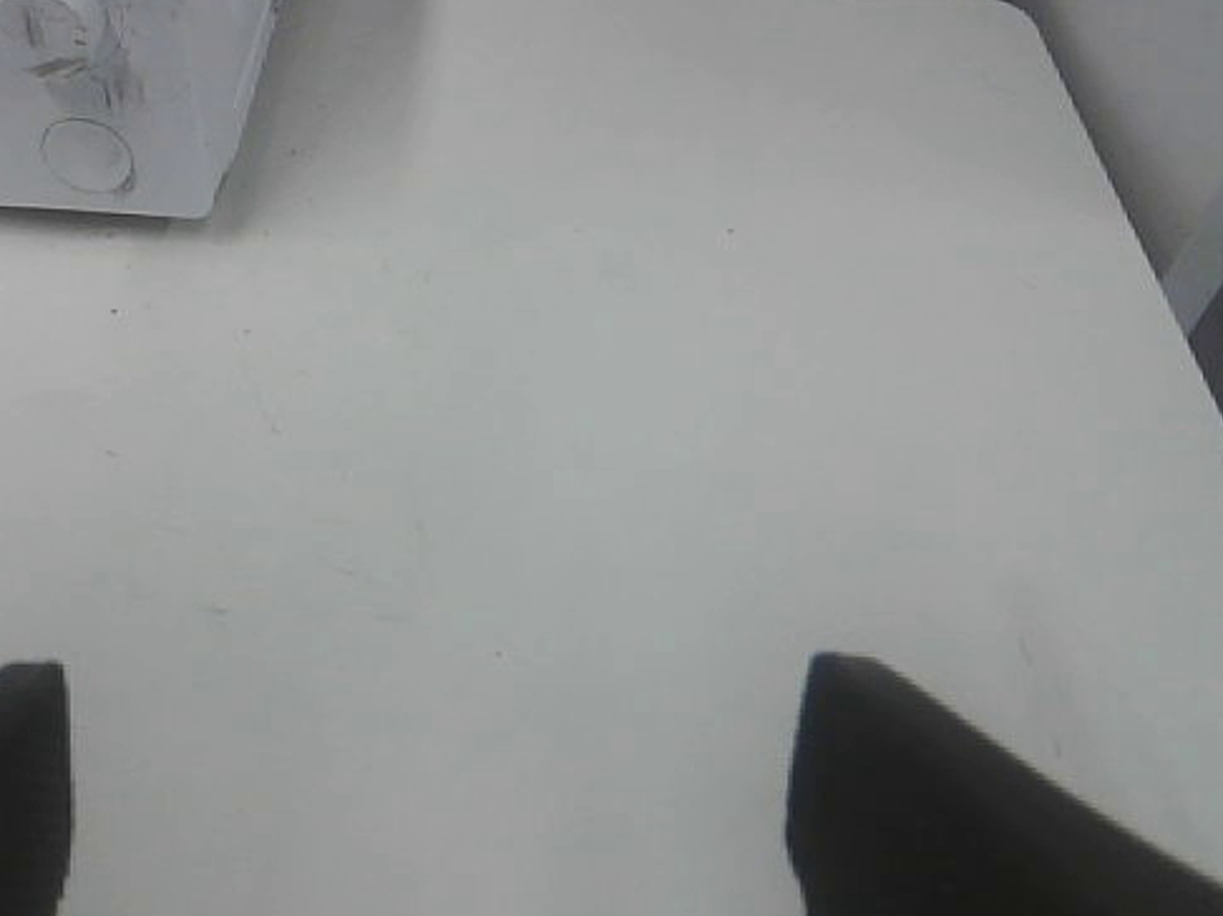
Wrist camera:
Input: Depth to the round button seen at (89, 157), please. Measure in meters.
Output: Estimated at 0.507 m.
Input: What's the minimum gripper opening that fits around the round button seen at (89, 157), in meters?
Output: 0.036 m
